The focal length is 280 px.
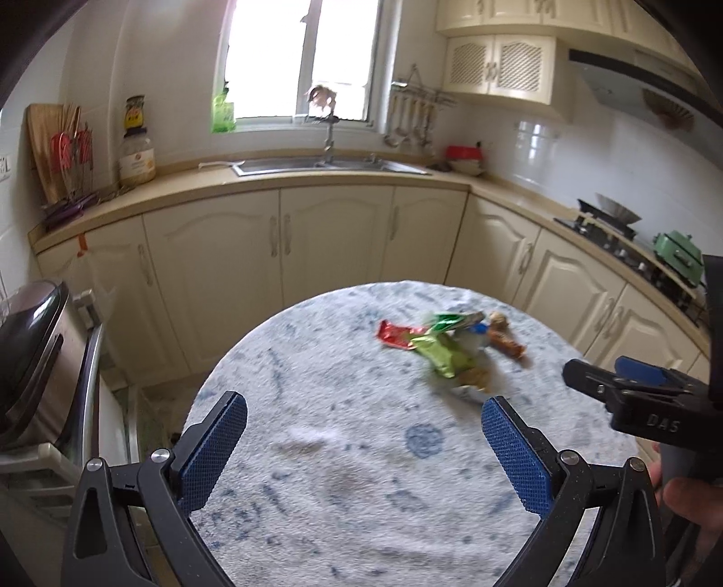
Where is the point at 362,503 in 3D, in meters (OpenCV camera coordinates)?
(-0.003, 0.182, 0.221)

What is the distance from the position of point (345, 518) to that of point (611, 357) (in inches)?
43.16

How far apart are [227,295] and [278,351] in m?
0.695

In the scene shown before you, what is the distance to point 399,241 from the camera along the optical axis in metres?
1.199

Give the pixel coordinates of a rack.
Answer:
(94, 384)

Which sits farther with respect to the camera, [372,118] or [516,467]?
[372,118]

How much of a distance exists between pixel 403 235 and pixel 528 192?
0.961 metres

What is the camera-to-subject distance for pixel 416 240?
1.244 m

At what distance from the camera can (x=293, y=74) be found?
1.133 meters

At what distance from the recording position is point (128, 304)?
0.739 m

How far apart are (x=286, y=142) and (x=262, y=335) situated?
1228 millimetres

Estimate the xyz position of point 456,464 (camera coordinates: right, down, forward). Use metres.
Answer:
(0.096, 0.167, 0.262)

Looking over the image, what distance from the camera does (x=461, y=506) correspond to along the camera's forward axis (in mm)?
221

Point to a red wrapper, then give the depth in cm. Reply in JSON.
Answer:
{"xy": [398, 335], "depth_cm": 41.8}

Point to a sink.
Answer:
(318, 165)

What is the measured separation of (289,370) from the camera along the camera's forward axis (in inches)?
13.61

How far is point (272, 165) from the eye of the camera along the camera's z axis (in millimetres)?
1089

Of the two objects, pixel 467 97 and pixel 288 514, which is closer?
pixel 288 514

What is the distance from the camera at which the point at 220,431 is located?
3.28 inches

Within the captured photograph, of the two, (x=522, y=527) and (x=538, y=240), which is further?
(x=538, y=240)
